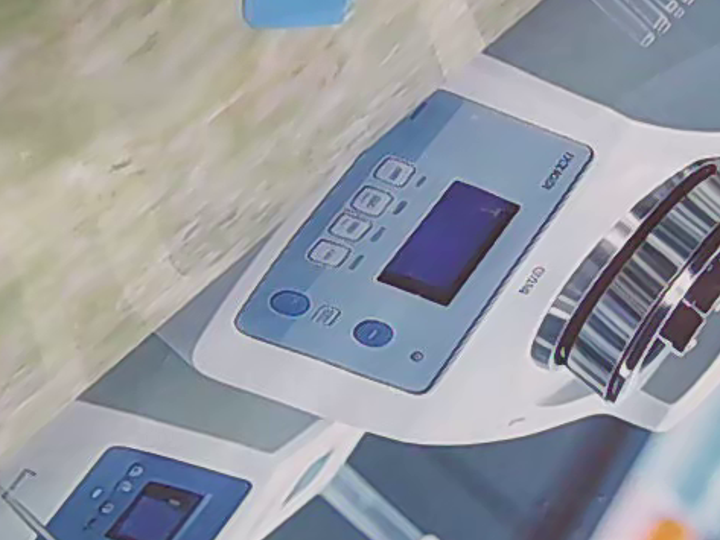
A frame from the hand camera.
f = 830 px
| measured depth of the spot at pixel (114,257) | 38.4cm. |
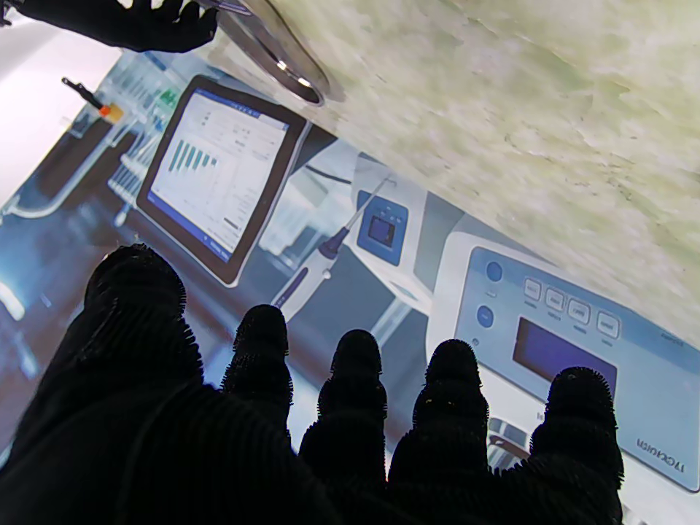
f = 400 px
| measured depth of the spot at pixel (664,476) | 50.1cm. |
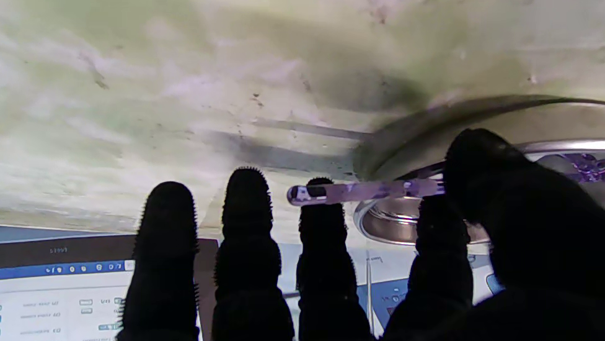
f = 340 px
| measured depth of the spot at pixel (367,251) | 50.0cm. |
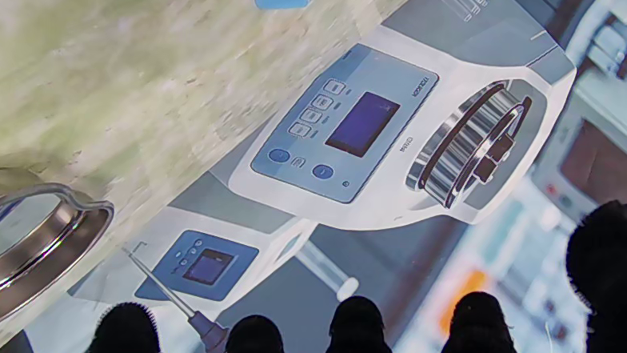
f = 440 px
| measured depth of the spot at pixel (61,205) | 29.1cm. |
